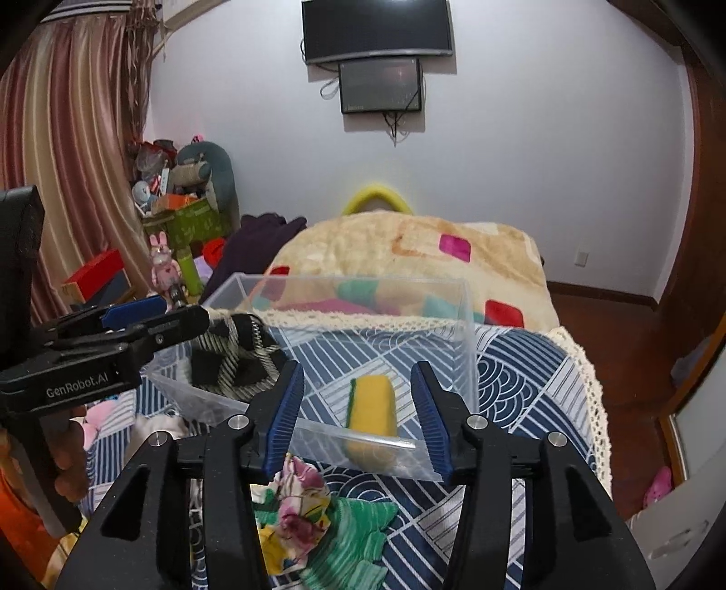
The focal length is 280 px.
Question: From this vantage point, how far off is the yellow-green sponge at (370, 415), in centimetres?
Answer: 17.9 centimetres

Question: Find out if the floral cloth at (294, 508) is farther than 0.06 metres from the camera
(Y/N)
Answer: Y

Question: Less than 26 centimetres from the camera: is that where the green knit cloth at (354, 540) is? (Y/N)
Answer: Y

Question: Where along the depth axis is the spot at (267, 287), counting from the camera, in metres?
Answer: 0.306 metres

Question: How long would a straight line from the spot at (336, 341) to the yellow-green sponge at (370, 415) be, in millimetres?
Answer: 133 millimetres

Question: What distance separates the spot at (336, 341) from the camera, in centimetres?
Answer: 30.4 centimetres

